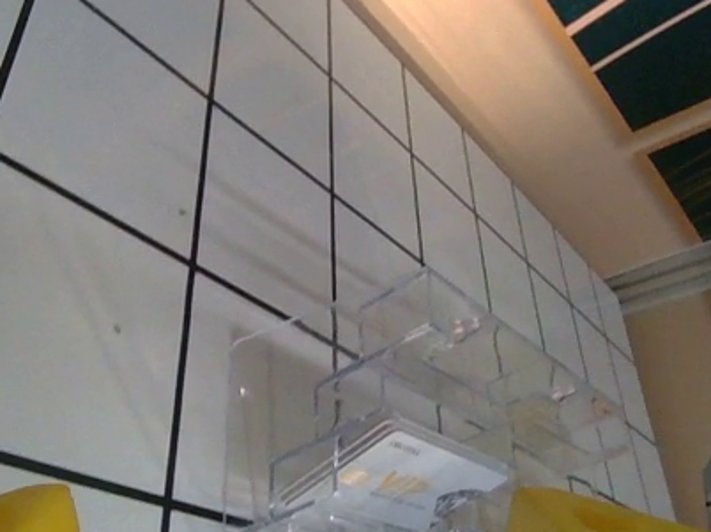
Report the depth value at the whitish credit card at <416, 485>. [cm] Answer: 27.3 cm
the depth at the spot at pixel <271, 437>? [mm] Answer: 298 mm
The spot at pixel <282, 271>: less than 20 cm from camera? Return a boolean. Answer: false
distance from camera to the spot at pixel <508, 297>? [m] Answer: 0.600 m
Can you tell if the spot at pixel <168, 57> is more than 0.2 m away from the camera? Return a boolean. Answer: true
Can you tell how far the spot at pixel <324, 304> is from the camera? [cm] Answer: 36.7 cm
